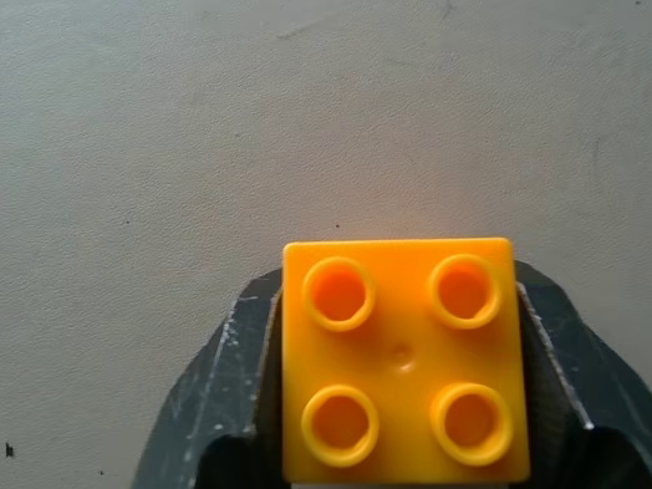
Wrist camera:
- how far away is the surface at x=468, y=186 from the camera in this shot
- 105 millimeters.
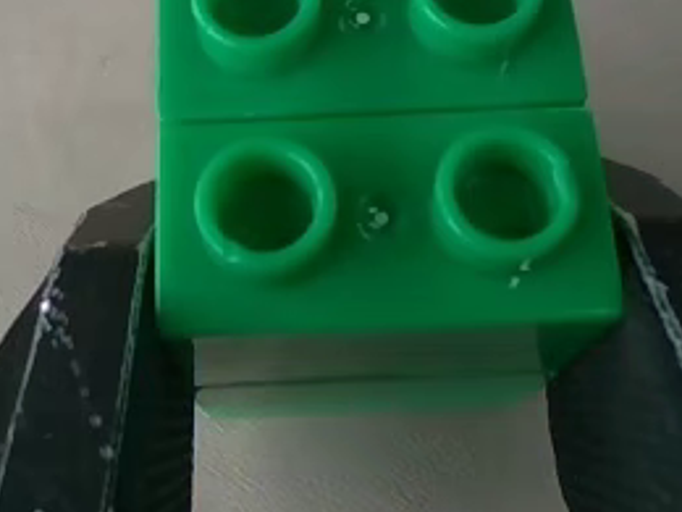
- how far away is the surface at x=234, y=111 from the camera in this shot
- 77 millimeters.
